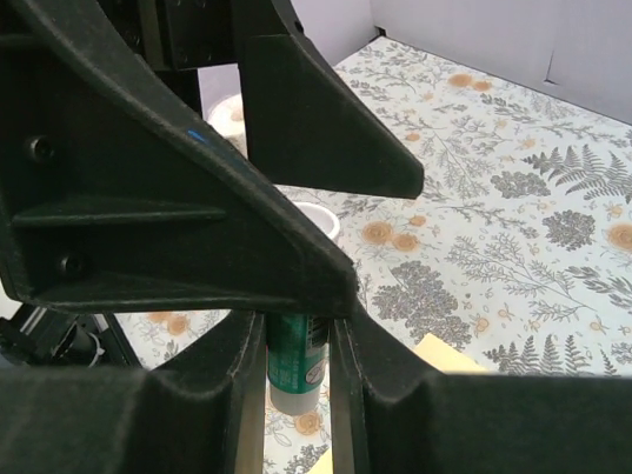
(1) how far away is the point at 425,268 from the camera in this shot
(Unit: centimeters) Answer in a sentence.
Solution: Along the camera's viewing axis, the point at 425,268 is 56.3 cm out.
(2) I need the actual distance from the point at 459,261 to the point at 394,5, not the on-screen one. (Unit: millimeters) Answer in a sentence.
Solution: Measured point to point, the point at 459,261 and the point at 394,5 are 587 mm apart.
